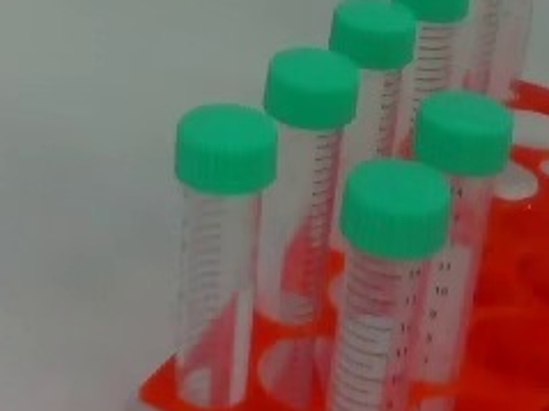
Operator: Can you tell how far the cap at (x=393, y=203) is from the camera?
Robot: 10.5 inches
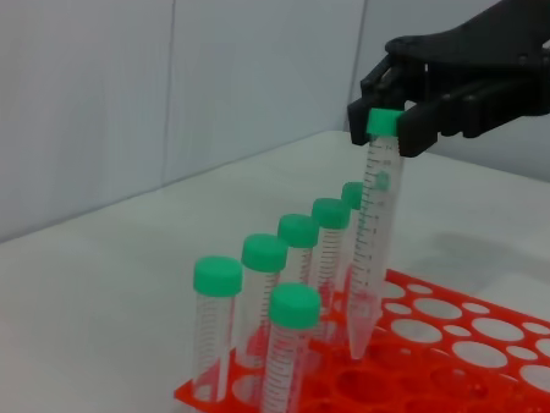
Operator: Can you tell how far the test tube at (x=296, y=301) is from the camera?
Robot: 11.7 inches
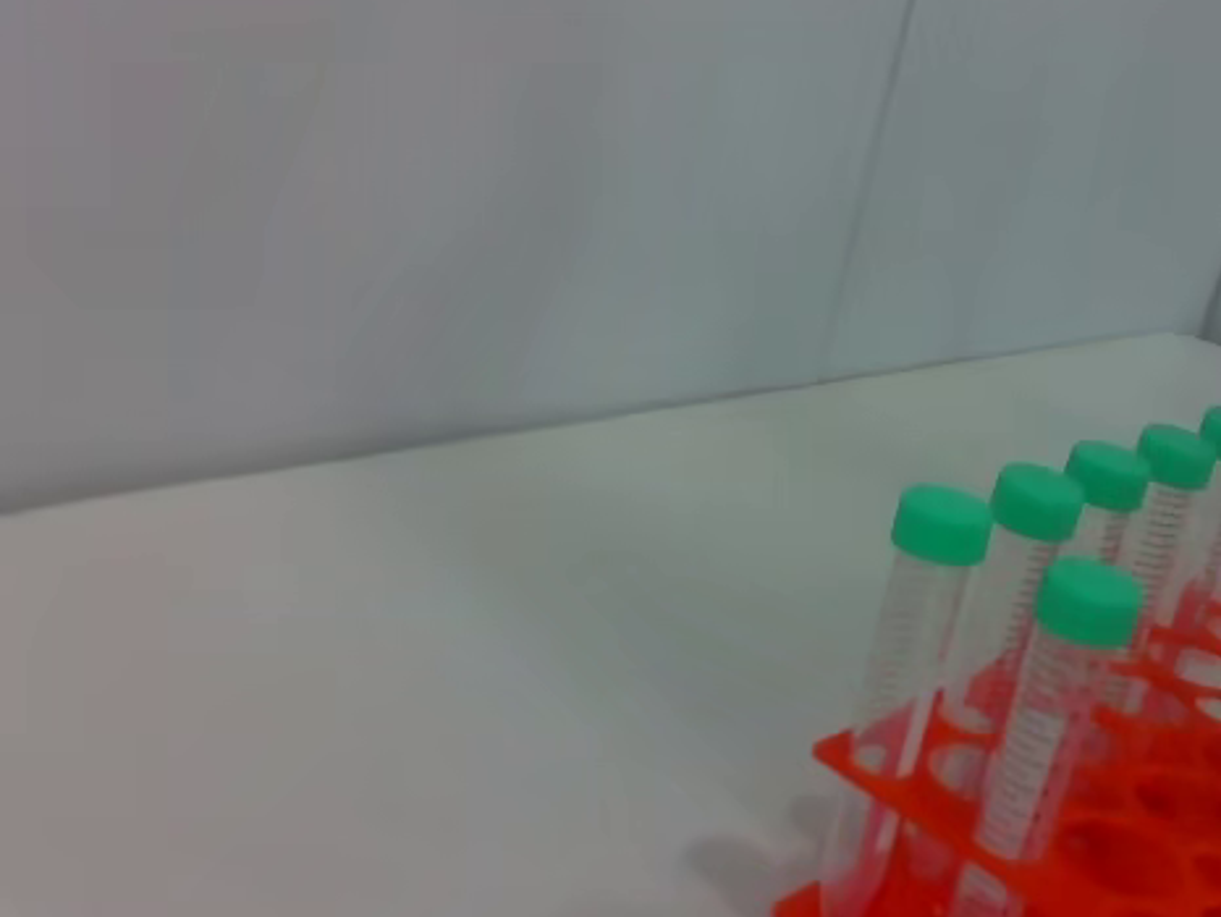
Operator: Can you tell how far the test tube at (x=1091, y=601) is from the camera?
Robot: 12.5 inches
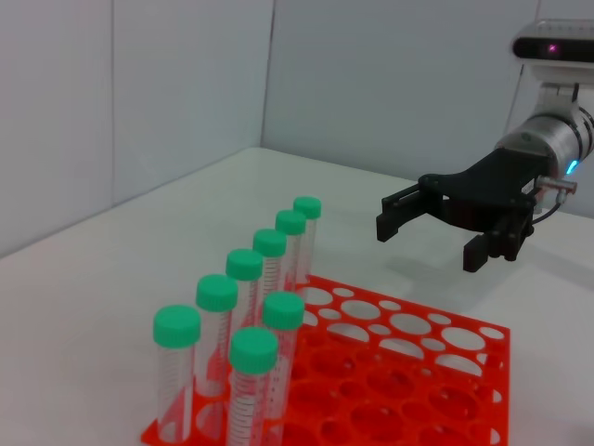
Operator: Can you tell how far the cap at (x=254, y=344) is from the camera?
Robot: 9.6 inches
